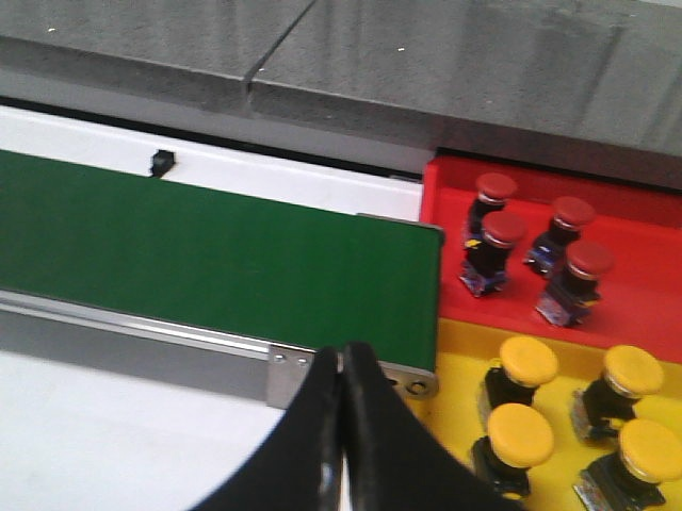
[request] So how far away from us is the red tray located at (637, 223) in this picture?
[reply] 23.4 inches
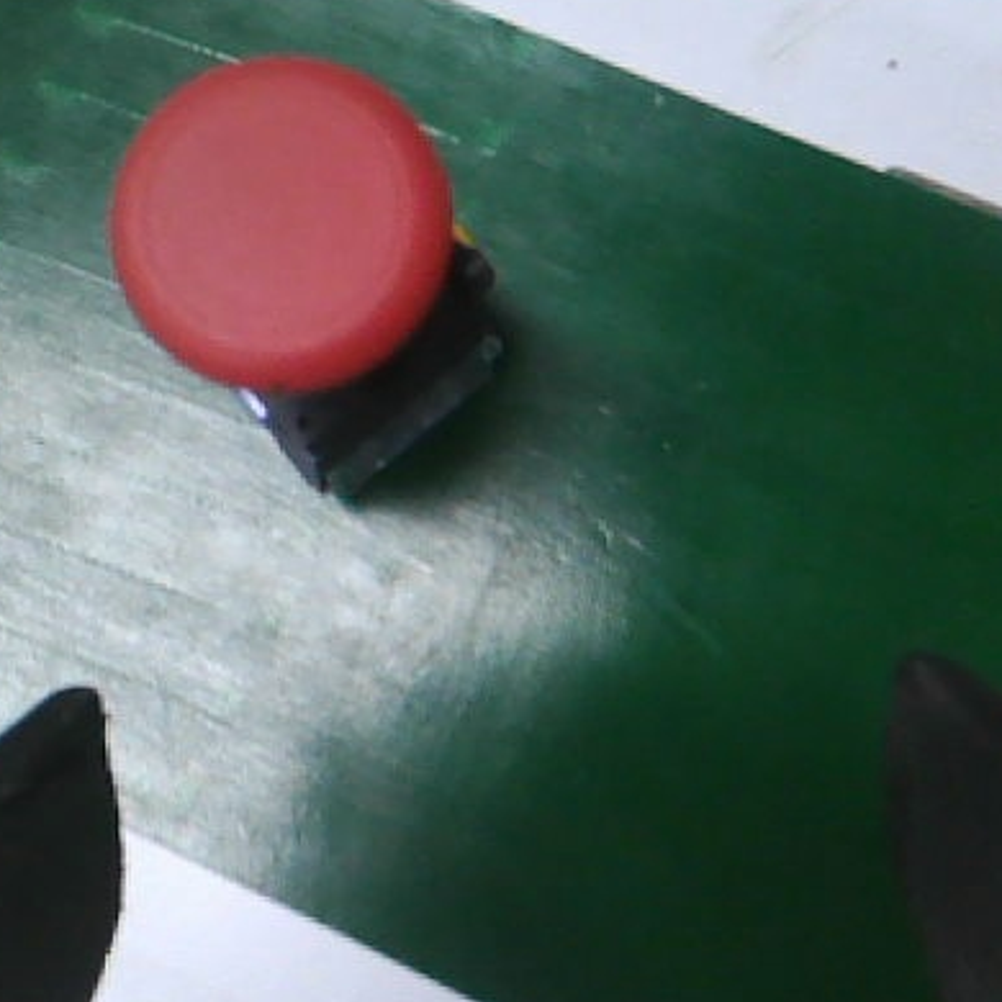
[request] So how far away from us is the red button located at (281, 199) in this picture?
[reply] 5.4 inches
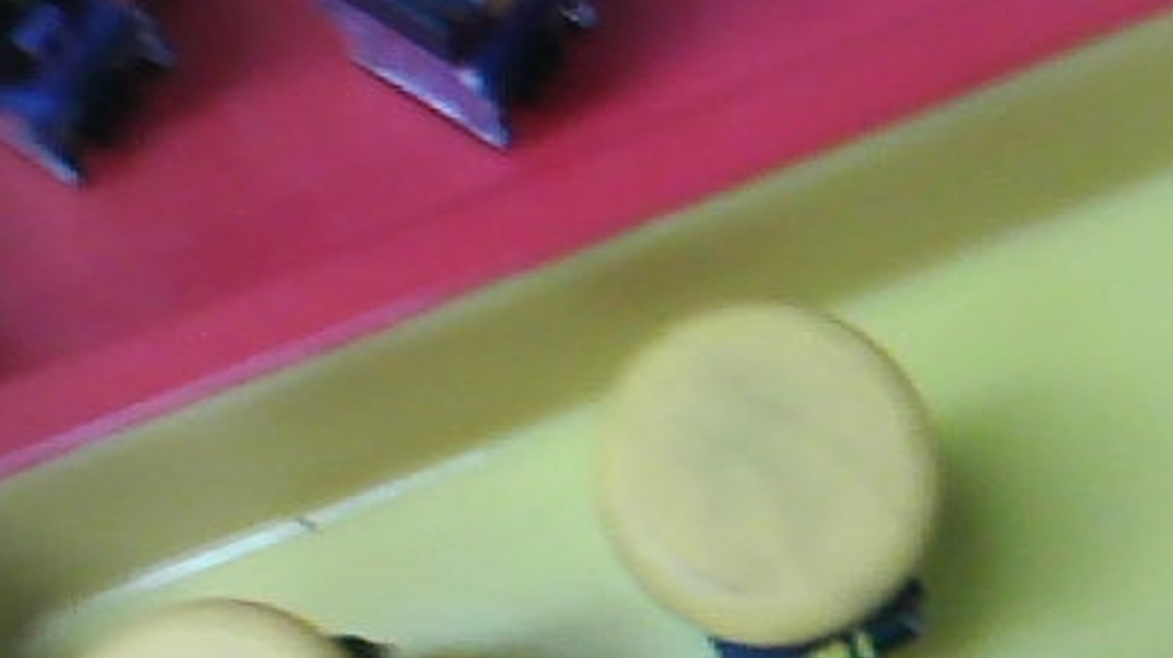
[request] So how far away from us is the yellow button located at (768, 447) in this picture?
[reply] 6.2 inches
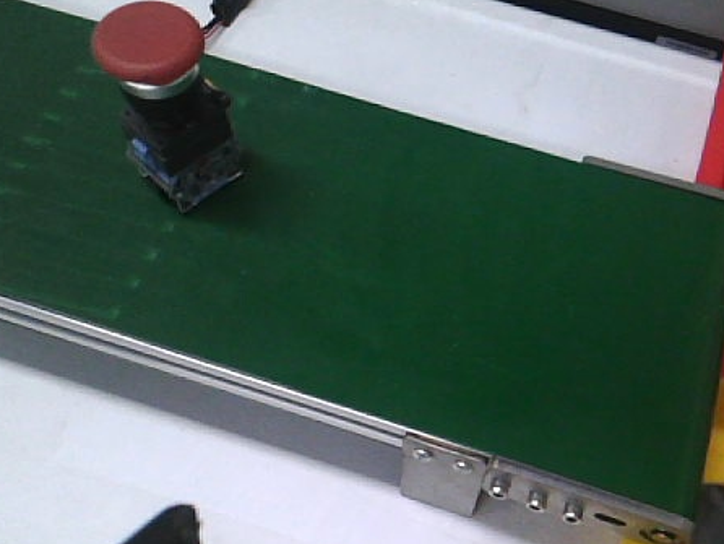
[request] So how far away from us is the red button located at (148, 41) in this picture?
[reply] 11.2 inches
